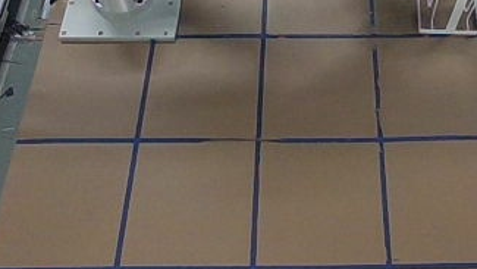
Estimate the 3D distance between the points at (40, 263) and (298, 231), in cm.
45.7
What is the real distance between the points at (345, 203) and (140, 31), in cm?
57.4
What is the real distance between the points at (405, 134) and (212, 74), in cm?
41.9
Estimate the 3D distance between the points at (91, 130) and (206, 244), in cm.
33.2
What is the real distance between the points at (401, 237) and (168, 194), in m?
0.436
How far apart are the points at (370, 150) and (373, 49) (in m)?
0.228
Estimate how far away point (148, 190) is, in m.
1.015
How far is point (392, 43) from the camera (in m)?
1.170
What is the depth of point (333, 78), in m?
1.130
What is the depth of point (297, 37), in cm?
118.1
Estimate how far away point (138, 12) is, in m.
1.192
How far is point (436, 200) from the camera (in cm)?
100.1
